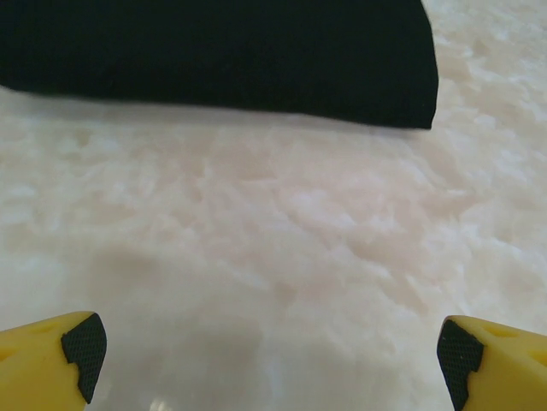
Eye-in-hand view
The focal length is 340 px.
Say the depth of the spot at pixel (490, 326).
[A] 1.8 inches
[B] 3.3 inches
[B]
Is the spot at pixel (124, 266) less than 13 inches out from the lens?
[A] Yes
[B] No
[A]
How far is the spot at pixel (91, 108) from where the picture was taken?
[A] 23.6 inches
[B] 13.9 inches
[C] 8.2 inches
[C]
